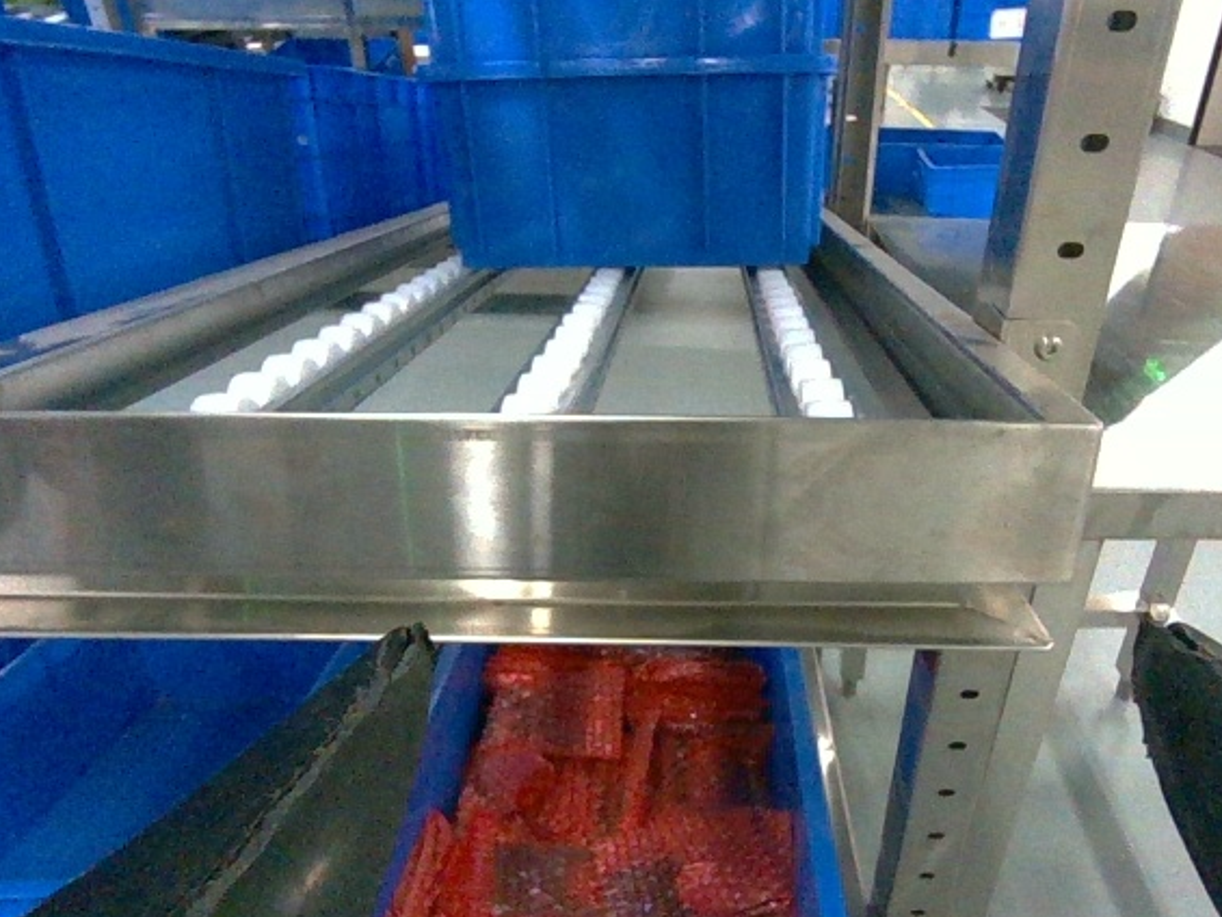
the large blue bin located at (665, 161), width
[cm]
16.3 cm.
Looking at this picture, how long is the large blue bin located at (665, 161) (cm)?
31.5 cm.
Need depth of the large blue bin located at (665, 161) from the camera. [cm]
73.7 cm.
